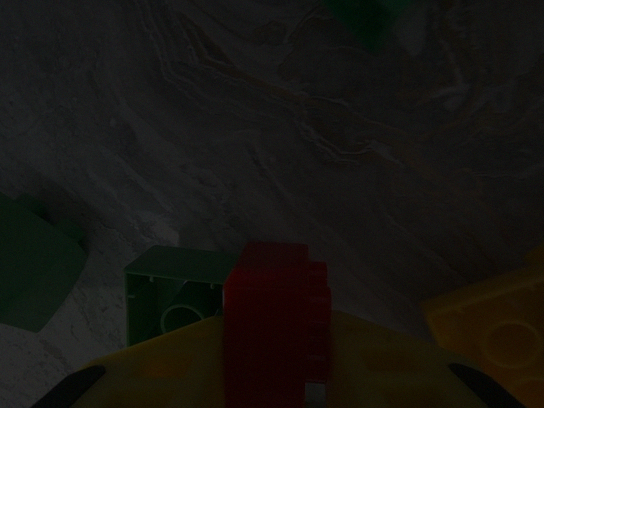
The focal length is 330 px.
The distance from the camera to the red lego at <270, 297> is three inches.
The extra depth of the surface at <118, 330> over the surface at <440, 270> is one inch.
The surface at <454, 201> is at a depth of four inches.
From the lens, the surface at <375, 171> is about four inches away.
